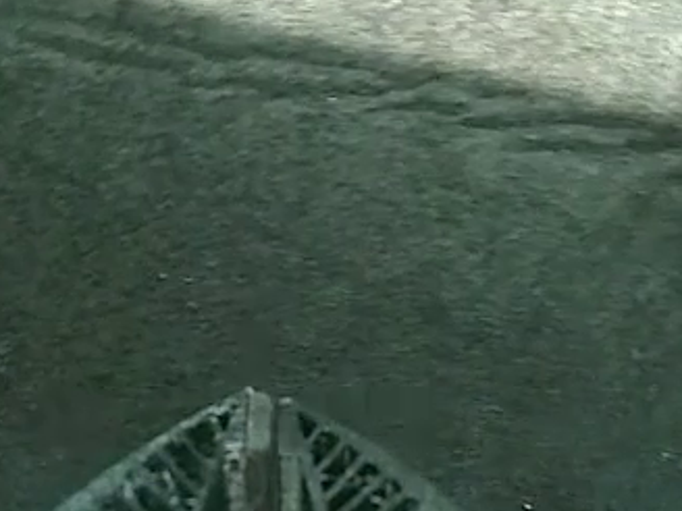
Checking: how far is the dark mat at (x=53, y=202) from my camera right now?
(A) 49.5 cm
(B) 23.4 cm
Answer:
B
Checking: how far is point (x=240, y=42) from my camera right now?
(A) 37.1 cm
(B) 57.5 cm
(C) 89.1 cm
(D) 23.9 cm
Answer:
D
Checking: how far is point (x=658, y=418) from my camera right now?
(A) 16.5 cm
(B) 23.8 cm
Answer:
B
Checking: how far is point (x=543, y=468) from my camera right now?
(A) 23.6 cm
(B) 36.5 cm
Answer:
A
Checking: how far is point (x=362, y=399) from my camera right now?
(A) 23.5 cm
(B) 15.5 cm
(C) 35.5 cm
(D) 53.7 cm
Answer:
A
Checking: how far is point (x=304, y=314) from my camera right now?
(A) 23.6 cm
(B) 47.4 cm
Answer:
A
